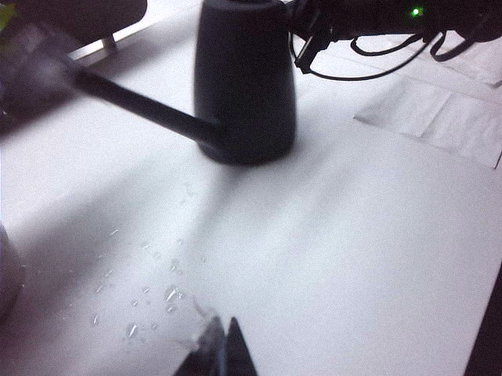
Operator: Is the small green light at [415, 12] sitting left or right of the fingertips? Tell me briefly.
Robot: Confirmed: right.
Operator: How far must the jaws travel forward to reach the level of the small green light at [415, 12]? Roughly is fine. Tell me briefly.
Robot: About 323 millimetres.
